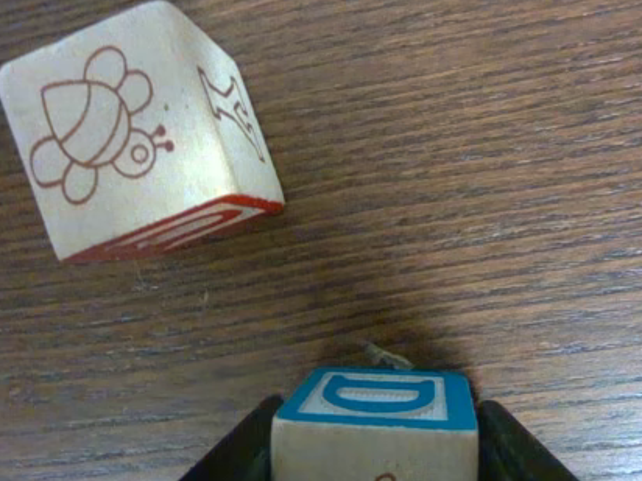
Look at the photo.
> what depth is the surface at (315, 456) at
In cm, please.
Somewhere near 7.3 centimeters.
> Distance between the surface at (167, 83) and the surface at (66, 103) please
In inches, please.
That's roughly 0.7 inches.
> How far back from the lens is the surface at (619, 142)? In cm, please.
Looks like 9.5 centimeters.
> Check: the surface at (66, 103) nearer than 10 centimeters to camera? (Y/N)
Y.
